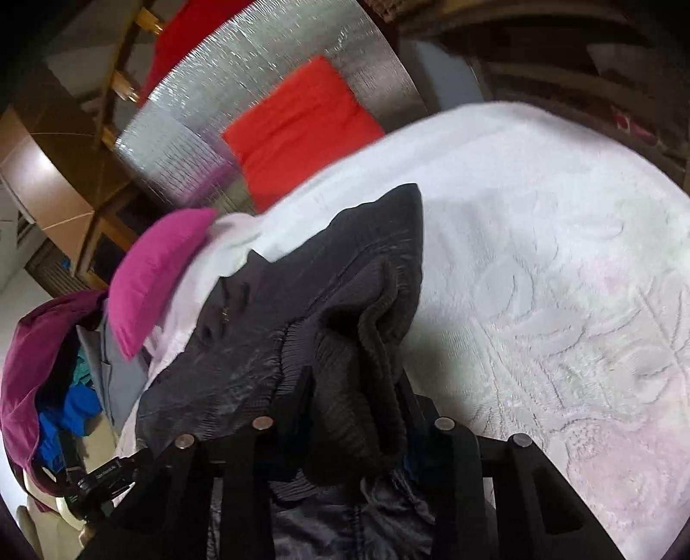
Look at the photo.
Guess how far the jacket @ (268, 336) is from the lens. Tell me briefly. Somewhere near 25.1 cm.
Quick one: the spot at pixel (174, 229) or the spot at pixel (427, 244), which is farther out from the camera? Answer in a sentence. It would be the spot at pixel (174, 229).
distance from camera to the spot at pixel (258, 212)? Answer in a sentence. The depth is 66.3 cm.
